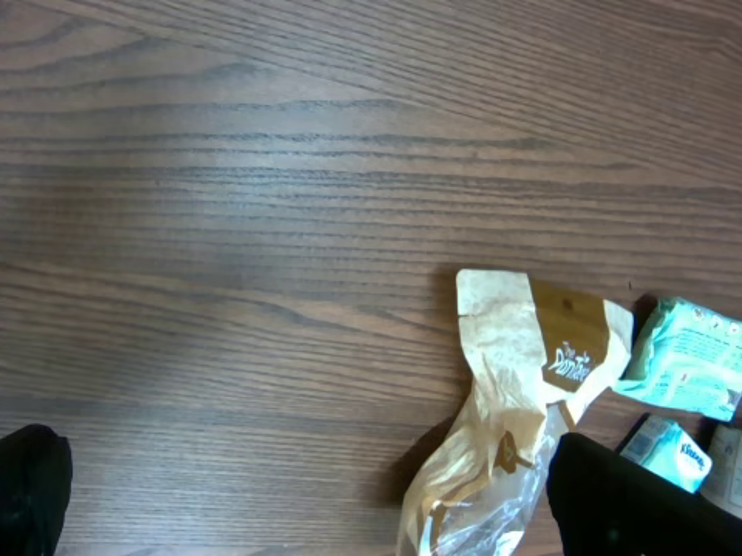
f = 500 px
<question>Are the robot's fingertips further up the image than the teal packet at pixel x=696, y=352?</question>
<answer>no</answer>
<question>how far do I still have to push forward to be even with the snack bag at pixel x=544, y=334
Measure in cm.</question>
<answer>~16.8 centimetres</answer>
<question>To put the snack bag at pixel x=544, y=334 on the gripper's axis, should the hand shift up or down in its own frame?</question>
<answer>down</answer>
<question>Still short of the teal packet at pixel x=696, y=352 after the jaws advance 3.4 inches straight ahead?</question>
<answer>yes</answer>
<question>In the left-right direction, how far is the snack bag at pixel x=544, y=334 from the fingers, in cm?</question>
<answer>right: 13.5 centimetres</answer>
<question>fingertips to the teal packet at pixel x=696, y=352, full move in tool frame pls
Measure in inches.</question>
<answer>right: 10.5 inches, down: 4.8 inches and forward: 8.4 inches</answer>
